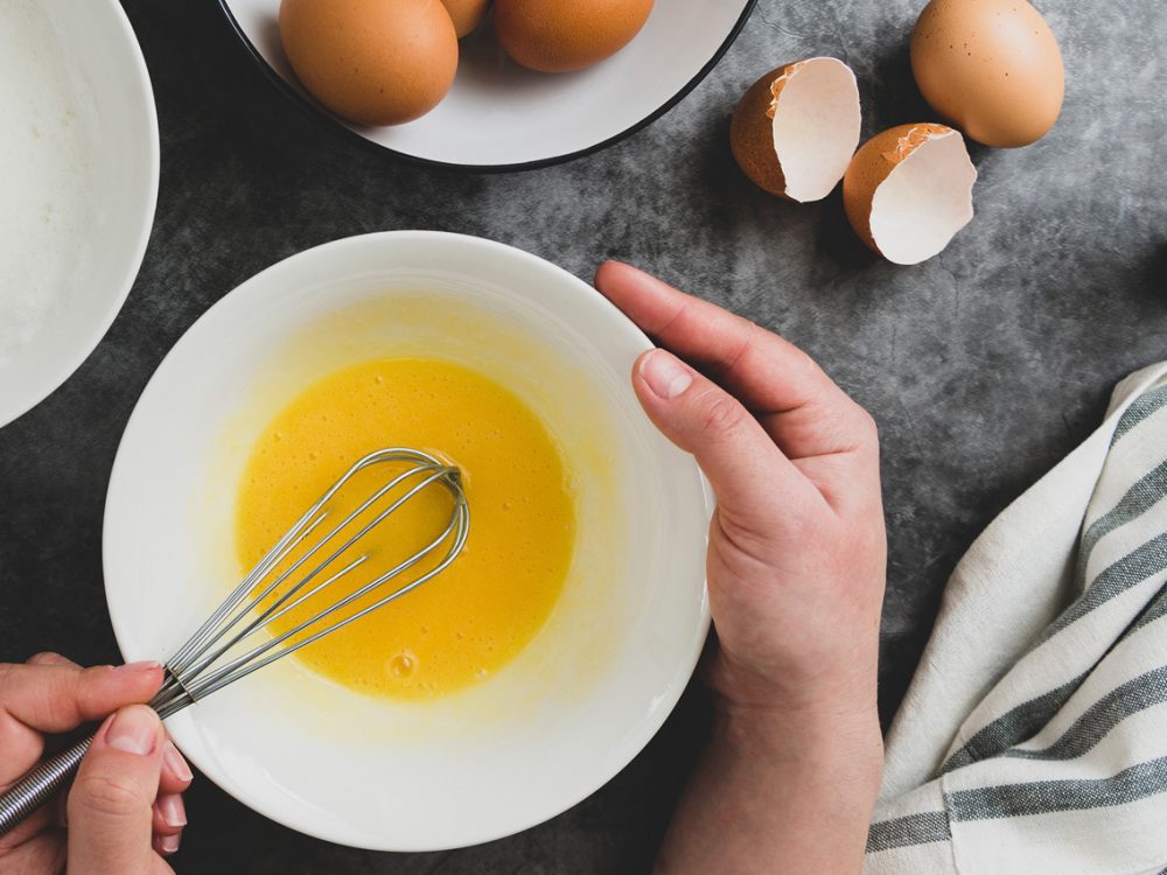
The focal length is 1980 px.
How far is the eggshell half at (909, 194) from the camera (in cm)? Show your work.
Edge pixels: (909, 124), (909, 265)
True size ~ 4.2 cm
Size in the image = 265 - 124 = 141 px
Depth = focal length * true size / size in the image = 1980 * 4.2 / 141 = 59.0 cm
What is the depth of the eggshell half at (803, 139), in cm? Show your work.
Edge pixels: (804, 59), (804, 203)
True size ~ 4.3 cm
Size in the image = 203 - 59 = 144 px
Depth = focal length * true size / size in the image = 1980 * 4.3 / 144 = 59.1 cm
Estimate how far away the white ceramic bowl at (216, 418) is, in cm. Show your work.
Edge pixels: (405, 230), (405, 853)
True size ~ 17.8 cm
Size in the image = 853 - 230 = 623 px
Depth = focal length * true size / size in the image = 1980 * 17.8 / 623 = 56.6 cm
